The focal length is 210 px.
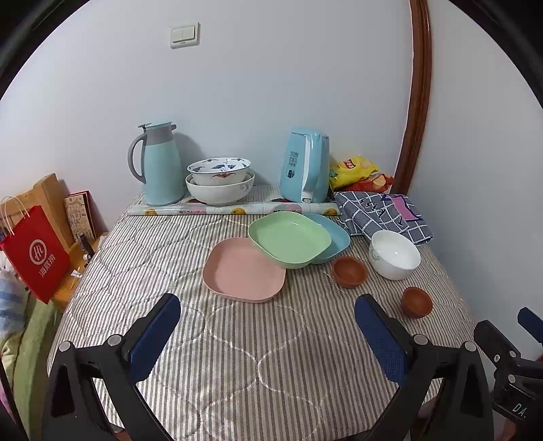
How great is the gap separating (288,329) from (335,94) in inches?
26.55

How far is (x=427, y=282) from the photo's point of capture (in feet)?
1.231

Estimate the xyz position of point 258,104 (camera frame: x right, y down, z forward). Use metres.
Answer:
(-0.029, -0.402, 0.547)

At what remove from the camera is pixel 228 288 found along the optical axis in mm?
355

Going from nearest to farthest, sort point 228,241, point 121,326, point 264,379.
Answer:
point 264,379, point 121,326, point 228,241

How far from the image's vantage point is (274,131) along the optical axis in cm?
60.4

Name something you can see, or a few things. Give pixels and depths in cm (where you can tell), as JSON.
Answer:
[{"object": "blue plate", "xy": [334, 237]}, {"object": "green plate", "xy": [288, 241], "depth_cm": 41.5}, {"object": "white bowl", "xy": [393, 254], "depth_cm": 41.4}, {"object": "teal thermos", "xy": [160, 163], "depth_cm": 49.0}, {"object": "blue kettle", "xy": [305, 166], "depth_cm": 51.8}, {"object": "checked cloth", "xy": [384, 213], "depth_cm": 51.5}]

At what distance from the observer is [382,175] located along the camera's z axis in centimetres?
55.3

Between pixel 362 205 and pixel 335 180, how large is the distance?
0.133 metres

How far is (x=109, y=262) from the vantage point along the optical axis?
37.5 cm

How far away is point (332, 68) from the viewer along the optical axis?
0.482 meters

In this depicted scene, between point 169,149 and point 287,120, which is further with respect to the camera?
point 287,120

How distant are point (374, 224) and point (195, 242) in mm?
413

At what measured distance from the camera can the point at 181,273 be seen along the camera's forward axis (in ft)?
1.238

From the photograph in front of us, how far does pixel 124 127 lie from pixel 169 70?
0.801ft

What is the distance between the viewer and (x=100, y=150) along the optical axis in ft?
1.765

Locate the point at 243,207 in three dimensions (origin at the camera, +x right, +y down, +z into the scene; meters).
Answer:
(-0.062, -0.072, 0.530)

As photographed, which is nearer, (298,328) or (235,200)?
(298,328)
